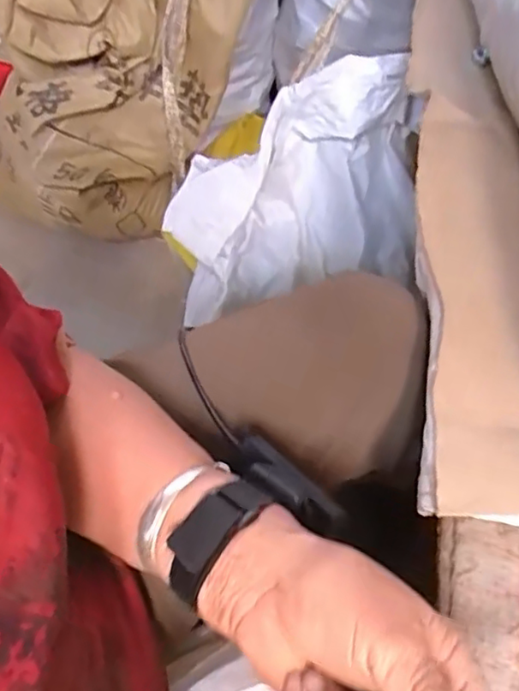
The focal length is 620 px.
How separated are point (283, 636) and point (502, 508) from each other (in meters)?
0.141

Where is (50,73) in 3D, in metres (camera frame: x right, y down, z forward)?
(-0.284, -0.361, 0.911)

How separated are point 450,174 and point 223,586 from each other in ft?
0.994

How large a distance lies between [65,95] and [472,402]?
0.770 meters

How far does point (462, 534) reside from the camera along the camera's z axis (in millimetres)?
320

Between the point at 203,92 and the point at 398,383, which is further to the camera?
the point at 203,92

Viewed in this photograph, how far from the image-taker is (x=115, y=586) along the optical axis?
34.6 centimetres

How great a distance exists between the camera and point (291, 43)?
0.965 metres

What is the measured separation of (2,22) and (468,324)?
2.567ft

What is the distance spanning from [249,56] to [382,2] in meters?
0.234

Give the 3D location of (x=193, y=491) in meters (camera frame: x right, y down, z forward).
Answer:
(-0.033, 0.073, 0.297)

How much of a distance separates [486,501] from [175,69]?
758 mm

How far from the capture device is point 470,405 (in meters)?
0.347

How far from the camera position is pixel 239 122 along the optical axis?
1.017 metres

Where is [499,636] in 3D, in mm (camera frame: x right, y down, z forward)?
(121, 147, 289)

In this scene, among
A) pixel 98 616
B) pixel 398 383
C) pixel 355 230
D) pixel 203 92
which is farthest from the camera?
pixel 203 92

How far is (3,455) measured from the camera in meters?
0.237

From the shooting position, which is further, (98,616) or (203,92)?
(203,92)

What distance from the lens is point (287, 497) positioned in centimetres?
30.4

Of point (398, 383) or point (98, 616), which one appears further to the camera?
point (398, 383)

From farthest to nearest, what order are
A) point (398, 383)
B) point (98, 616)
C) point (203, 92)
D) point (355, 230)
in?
point (203, 92) > point (355, 230) > point (398, 383) > point (98, 616)

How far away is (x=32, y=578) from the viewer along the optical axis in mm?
225

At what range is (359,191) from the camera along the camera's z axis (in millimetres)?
689
